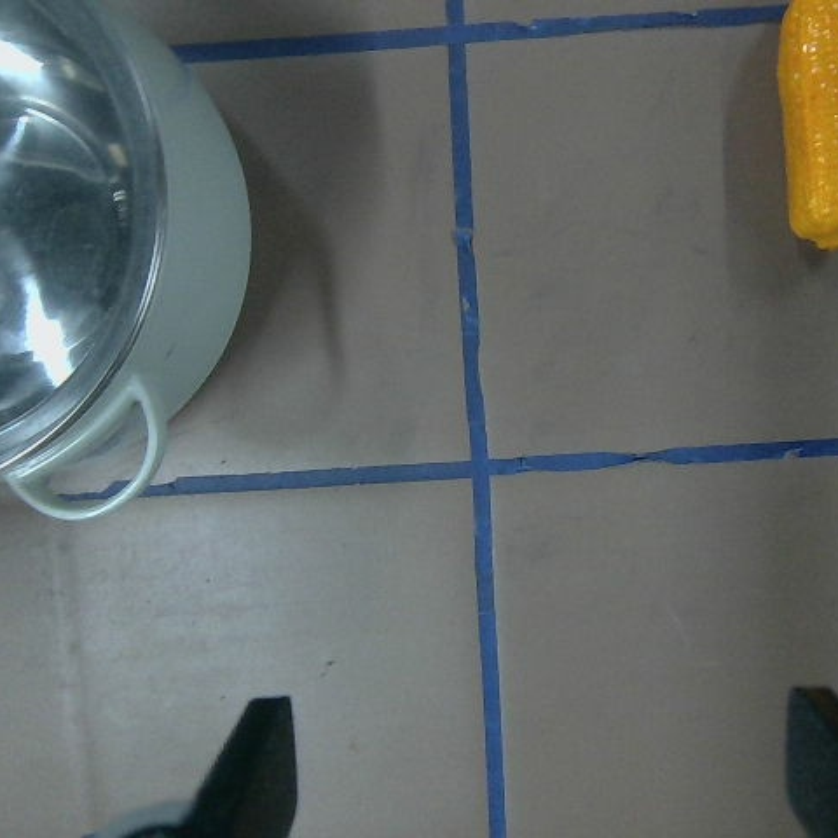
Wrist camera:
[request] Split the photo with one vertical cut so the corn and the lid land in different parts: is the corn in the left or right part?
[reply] Right
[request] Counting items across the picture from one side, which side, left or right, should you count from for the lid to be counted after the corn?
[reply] Right
